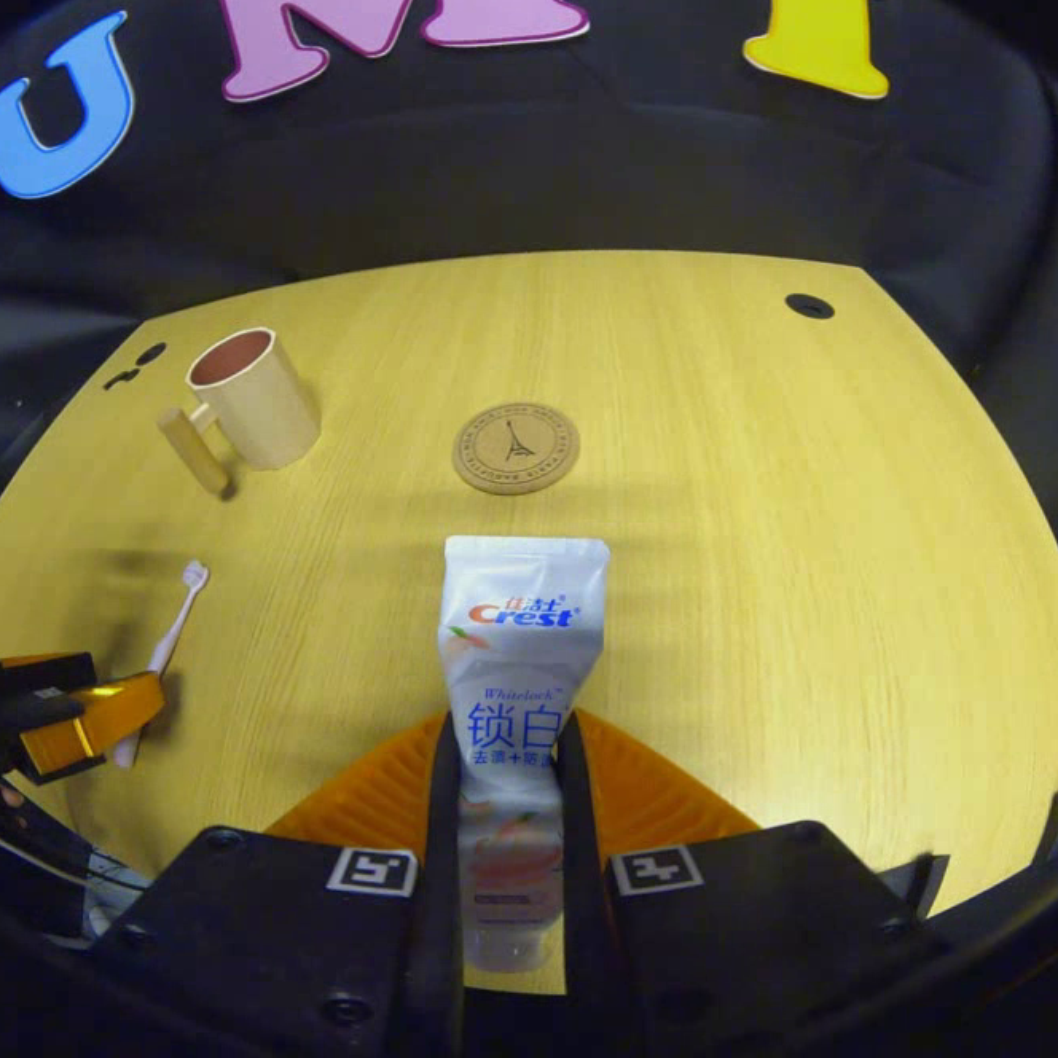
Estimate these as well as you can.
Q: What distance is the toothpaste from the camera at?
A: approximately 4.7 in
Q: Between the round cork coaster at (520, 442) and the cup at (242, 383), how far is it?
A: approximately 8.4 in
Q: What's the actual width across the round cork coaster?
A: approximately 3.6 in
